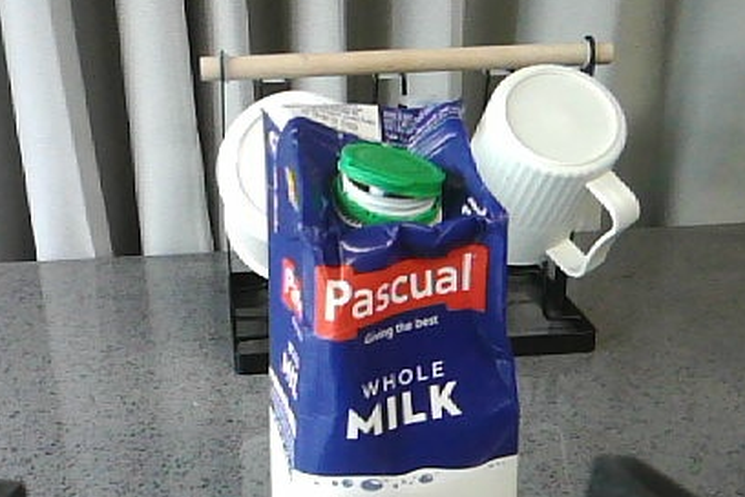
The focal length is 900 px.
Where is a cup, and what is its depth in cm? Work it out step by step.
Location: (550, 136)
Endpoints: (526, 68), (593, 269)
Apparent size = sqrt((593 - 526)**2 + (269 - 68)**2) = 212 px
Actual size ~ 12.0 cm
Depth = focal length * actual size / apparent size = 900 * 12.0 / 212 = 50.9 cm
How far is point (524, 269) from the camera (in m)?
0.611
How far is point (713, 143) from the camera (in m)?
0.737
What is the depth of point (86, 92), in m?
0.679
